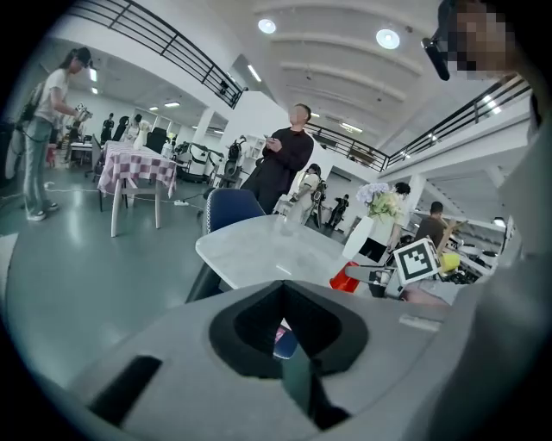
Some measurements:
Question: How distant is pixel (345, 187) from the red cup near (345, 278)?
Answer: 5407 mm

Question: How far apart, point to point, are pixel (376, 276) and pixel (180, 221)?
Answer: 1950 mm

Question: Judging by depth only, is pixel (238, 250) nearer to the viewer than pixel (217, 260)? Answer yes or no.
Answer: no

Question: How far does the red cup near (345, 278) lie from the point of view of this shot?
Answer: 277 mm

Question: Depth reading at pixel (392, 143)?
Answer: 3587 mm

Question: I'd like the distance from the camera to pixel (345, 187).
Answer: 4878 mm

